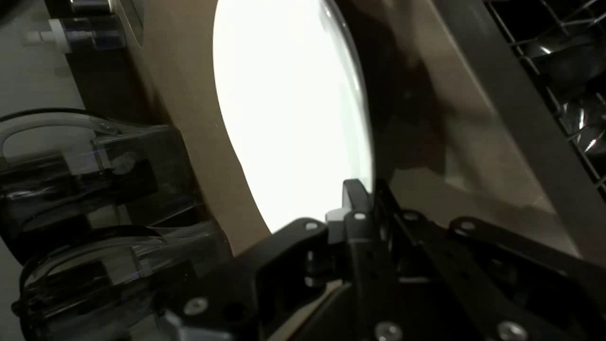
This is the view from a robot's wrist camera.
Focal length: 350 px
The surface at (267, 260) lies at a distance from the surface at (236, 212) of about 36.4 centimeters.
The camera's distance to the surface at (236, 212) comes out to 45.7 centimeters.
Between the surface at (392, 187) and the surface at (87, 64), the one closer to the camera is the surface at (392, 187).
Of the two, the surface at (68, 139) and the surface at (358, 247), the farther is the surface at (68, 139).
The z-distance from the camera to the surface at (267, 260) is 10.3 centimeters.
The depth at the surface at (388, 277) is 9.0 centimeters.
A string stretched from the surface at (68, 139) to the surface at (87, 64) would measure 28.5 centimeters.
